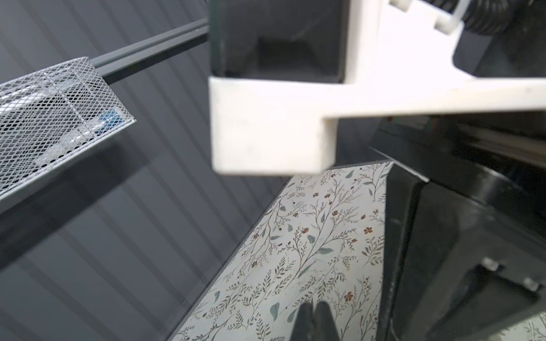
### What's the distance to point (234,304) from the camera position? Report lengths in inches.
21.7 inches, roughly.

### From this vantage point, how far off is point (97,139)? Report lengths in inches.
I'd estimate 17.7 inches.

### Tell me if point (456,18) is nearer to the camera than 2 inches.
No

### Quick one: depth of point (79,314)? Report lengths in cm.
I'd estimate 52.7 centimetres.

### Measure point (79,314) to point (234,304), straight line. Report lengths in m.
The distance is about 0.251 metres.

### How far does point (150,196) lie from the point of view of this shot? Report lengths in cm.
Estimated at 61.4 centimetres.

